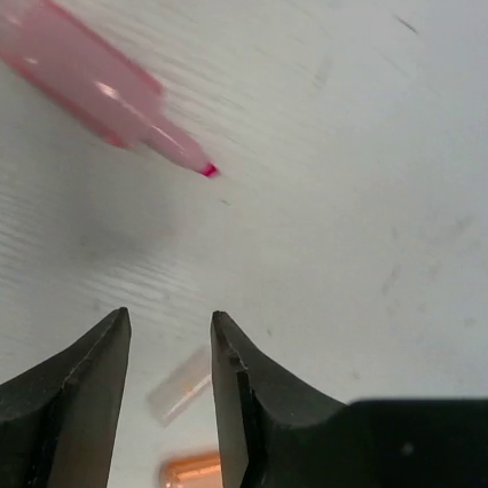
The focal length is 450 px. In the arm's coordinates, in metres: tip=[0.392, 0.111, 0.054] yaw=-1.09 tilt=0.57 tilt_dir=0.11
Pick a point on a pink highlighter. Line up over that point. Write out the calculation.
Pink highlighter: pixel (21, 24)
Going straight down, the gripper lands at: (149, 275)
Offset right in the image: about -0.040 m
Offset up in the image: about 0.091 m
Image right, in the arm's axes = (cos(yaw), sin(yaw)) = (cos(-1.09), sin(-1.09)) = (0.462, -0.887)
Image up, in the arm's axes = (-sin(yaw), cos(yaw)) = (0.887, 0.462)
Move = offset right * image right + offset up * image up = -0.040 * (0.462, -0.887) + 0.091 * (0.887, 0.462) = (0.062, 0.078) m
New position = tip + move = (0.392, 0.111) + (0.062, 0.078) = (0.454, 0.189) m
Distance to move = sqrt(0.062^2 + 0.078^2) = 0.100 m
Lined up before moving (within 0.02 m)? 0.100 >= 0.02, so no
